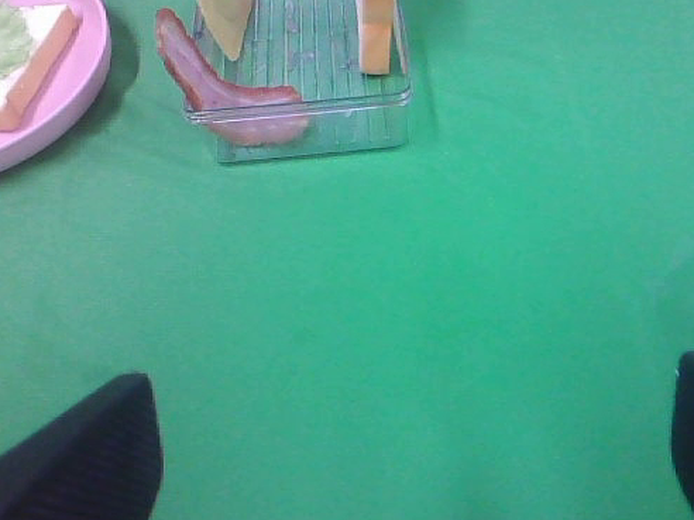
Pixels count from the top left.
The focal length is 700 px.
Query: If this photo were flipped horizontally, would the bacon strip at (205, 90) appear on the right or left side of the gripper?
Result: Right.
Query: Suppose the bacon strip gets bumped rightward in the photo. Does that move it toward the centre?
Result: Yes.
